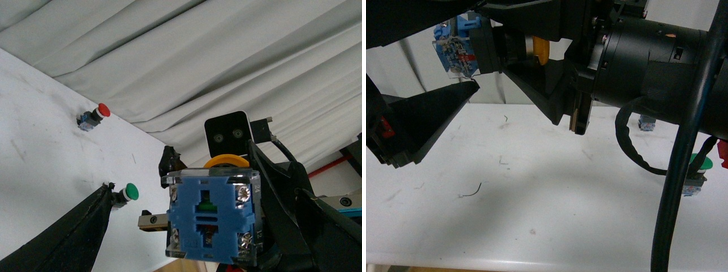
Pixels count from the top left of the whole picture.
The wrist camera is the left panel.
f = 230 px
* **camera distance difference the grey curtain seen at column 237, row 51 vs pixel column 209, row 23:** 4.4 inches
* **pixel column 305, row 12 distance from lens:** 23.4 inches
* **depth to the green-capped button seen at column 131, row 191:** 18.2 inches
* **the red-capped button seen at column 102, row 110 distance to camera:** 20.8 inches
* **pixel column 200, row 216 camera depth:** 3.7 inches
